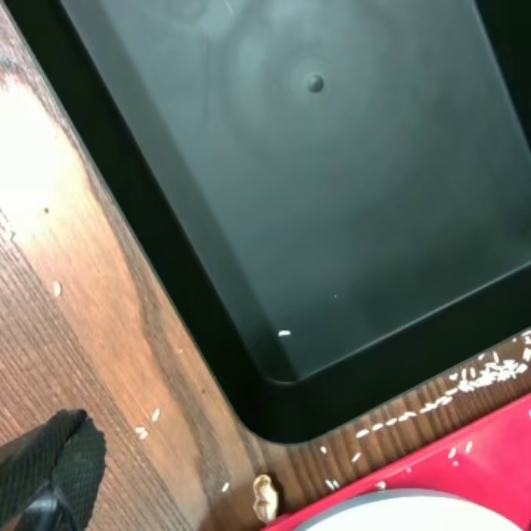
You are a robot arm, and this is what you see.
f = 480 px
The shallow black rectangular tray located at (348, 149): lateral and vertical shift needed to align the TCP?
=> 0.009 m right and 0.023 m up.
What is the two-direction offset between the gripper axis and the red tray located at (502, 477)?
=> 0.095 m right and 0.147 m down.
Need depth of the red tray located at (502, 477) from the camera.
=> 0.262 m.
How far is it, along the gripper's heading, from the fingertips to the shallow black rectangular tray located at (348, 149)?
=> 0.152 m.
